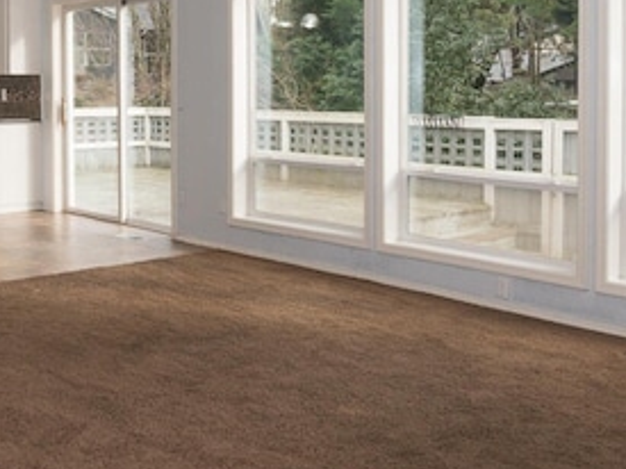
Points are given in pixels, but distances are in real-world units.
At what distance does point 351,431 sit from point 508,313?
7.14ft

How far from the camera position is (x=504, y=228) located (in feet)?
19.7

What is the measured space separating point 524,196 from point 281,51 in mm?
2238

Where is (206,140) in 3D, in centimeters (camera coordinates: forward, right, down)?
(762, -83, -73)

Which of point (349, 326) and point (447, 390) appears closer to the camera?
point (447, 390)

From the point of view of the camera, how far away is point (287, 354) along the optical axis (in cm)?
478

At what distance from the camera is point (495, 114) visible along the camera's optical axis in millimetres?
5986

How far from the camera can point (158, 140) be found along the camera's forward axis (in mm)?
8381

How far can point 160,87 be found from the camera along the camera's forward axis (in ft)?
27.3

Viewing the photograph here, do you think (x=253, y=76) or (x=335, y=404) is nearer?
(x=335, y=404)

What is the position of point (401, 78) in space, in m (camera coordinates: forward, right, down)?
(6.37, 0.56, -0.99)

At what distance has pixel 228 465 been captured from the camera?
3.38m

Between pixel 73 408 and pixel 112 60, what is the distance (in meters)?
5.49

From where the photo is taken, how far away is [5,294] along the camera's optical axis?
19.2 ft

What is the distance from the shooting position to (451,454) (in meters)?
3.58

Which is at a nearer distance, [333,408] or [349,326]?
[333,408]

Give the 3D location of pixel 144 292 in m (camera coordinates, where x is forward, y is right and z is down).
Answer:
(6.04, -1.03, 0.35)

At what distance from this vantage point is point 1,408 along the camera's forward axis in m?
3.86

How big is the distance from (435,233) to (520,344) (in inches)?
55.3

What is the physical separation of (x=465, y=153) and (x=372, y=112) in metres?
0.66

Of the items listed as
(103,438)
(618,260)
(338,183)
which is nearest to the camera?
(103,438)

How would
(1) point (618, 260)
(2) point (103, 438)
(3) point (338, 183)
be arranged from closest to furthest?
(2) point (103, 438), (1) point (618, 260), (3) point (338, 183)

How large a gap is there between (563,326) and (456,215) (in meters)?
1.07
